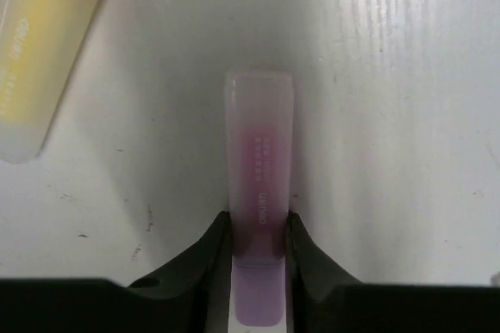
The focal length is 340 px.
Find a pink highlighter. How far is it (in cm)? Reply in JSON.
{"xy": [257, 95], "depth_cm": 11.0}
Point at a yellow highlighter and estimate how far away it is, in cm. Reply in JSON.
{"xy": [46, 6], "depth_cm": 9.6}
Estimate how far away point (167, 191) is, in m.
0.143
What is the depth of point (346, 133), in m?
0.126
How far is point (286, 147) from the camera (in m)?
0.120
